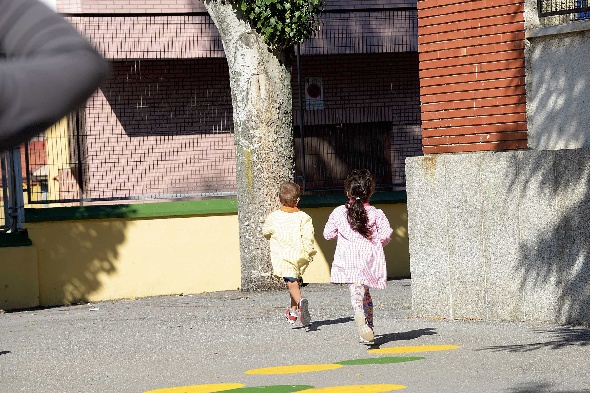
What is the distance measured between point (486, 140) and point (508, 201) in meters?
0.85

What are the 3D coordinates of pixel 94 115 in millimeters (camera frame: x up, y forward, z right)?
(1323, 24000, -3262)

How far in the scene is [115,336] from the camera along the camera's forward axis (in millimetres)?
15047

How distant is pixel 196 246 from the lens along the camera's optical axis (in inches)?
905

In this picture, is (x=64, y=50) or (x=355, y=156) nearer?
(x=64, y=50)

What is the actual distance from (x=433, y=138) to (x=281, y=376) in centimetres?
508

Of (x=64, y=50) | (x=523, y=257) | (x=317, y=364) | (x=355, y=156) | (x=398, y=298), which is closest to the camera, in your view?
(x=64, y=50)

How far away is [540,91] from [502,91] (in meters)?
0.48

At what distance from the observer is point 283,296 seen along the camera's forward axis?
20.4 metres

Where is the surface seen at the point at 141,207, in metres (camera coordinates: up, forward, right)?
(-0.17, 22.36, -2.33)

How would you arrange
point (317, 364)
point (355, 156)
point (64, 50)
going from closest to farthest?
point (64, 50) < point (317, 364) < point (355, 156)

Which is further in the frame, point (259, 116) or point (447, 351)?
point (259, 116)

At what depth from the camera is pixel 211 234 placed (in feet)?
75.8

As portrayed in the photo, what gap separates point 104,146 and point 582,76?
12.3 meters

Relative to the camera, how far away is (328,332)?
45.6 ft

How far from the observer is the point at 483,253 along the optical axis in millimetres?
13625

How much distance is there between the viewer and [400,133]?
30156 mm

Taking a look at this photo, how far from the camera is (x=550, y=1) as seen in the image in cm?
1348

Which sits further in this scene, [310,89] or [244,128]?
[310,89]

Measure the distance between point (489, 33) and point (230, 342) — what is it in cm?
376

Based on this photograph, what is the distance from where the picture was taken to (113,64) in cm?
267

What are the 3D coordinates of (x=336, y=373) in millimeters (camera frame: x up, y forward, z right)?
(-1202, 10000, 284)

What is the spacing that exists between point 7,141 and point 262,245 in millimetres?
19218
